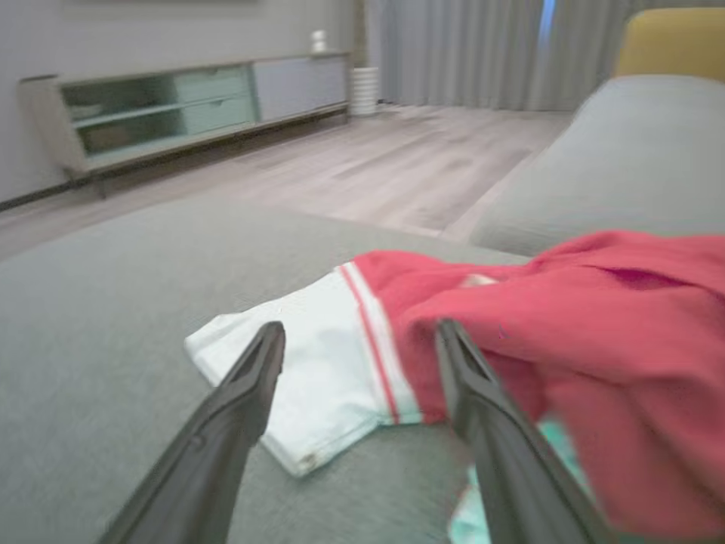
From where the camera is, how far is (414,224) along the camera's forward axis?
131.3cm

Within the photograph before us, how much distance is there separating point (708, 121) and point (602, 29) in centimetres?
246.9

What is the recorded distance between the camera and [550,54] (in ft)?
9.62

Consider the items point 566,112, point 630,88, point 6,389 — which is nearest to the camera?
point 6,389

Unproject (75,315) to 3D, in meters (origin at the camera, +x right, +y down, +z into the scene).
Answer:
(-0.227, 0.034, 0.285)

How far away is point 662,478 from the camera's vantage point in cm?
11.3

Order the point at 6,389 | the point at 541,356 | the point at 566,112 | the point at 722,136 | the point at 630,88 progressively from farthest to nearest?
the point at 566,112, the point at 630,88, the point at 722,136, the point at 6,389, the point at 541,356

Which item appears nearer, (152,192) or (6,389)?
(6,389)

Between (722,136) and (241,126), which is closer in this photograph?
(722,136)

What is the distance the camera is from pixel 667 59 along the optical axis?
6.466 feet

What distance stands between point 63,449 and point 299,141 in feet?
8.28

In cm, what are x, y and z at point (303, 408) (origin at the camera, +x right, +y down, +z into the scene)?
(-3.0, 7.1, 18.8)

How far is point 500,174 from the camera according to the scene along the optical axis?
174.7cm

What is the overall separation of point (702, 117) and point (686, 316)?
112.3cm

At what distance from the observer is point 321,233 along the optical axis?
39.6 centimetres

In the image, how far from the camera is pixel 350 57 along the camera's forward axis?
9.074ft

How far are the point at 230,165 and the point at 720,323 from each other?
2256mm

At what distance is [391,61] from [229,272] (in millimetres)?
3802

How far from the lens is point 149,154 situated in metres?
1.81

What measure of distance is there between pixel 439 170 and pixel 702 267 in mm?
1778

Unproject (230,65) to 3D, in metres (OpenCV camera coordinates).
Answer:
(-0.694, -1.084, 2.016)

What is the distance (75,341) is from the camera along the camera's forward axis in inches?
10.12
